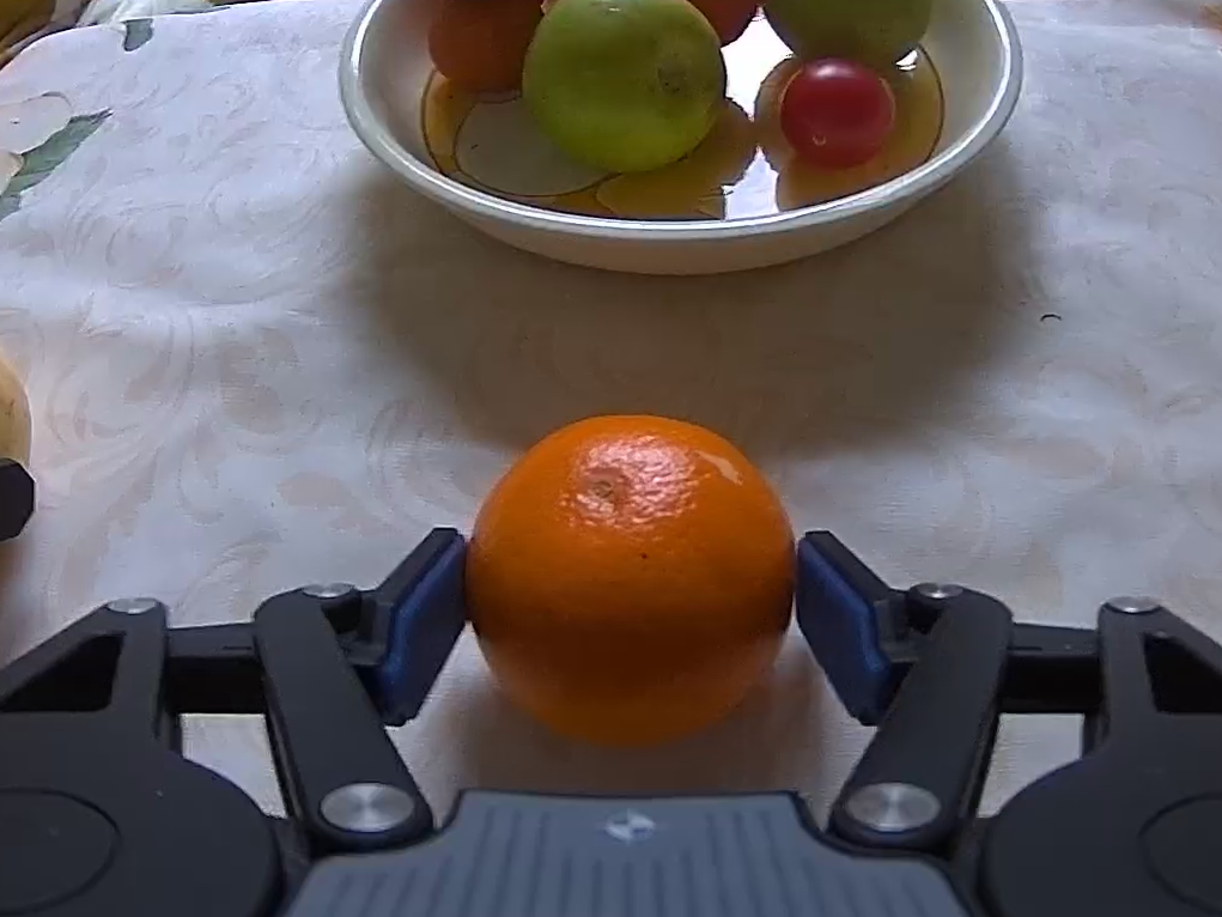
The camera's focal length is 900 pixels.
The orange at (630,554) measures 46mm across.
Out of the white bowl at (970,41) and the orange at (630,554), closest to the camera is the orange.
